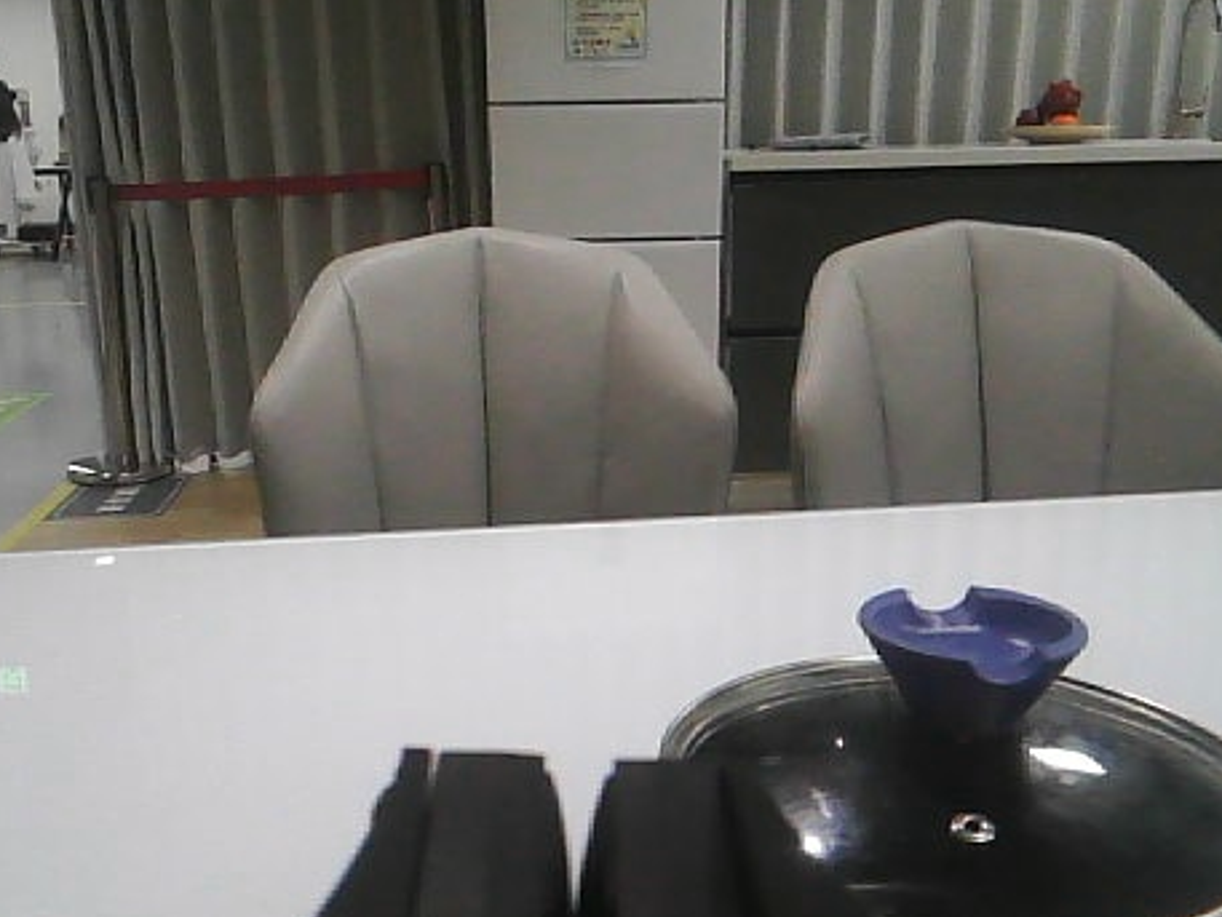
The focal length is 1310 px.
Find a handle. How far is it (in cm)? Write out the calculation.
Position in the image: (971, 661)
Edges: (883, 661), (1068, 661)
Span in the image = 1068 - 883 = 185 px
Actual span ≈ 4.7 cm
Depth = focal length * actual span / span in the image = 1310 * 4.7 / 185 = 33.3 cm
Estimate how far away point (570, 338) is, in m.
1.391
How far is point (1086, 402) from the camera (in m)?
1.403
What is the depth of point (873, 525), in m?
0.921
